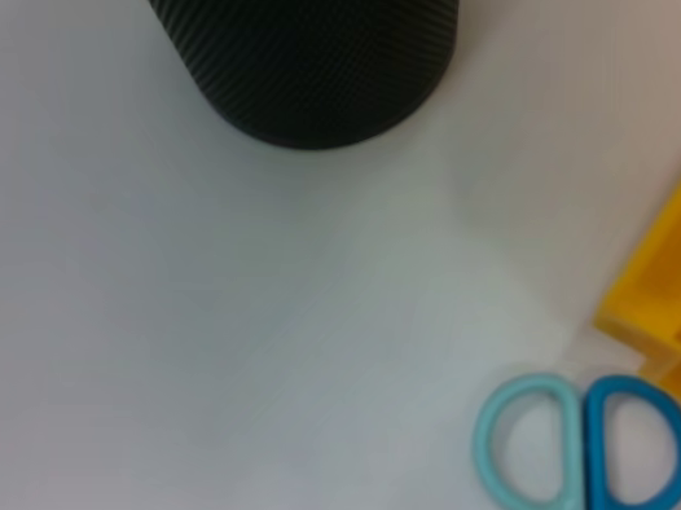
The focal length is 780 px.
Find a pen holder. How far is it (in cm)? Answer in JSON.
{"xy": [301, 36], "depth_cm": 17.1}
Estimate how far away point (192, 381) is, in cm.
20.0
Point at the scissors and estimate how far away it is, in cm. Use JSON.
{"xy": [585, 462], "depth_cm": 18.7}
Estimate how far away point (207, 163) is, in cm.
21.7
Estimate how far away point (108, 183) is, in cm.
21.7
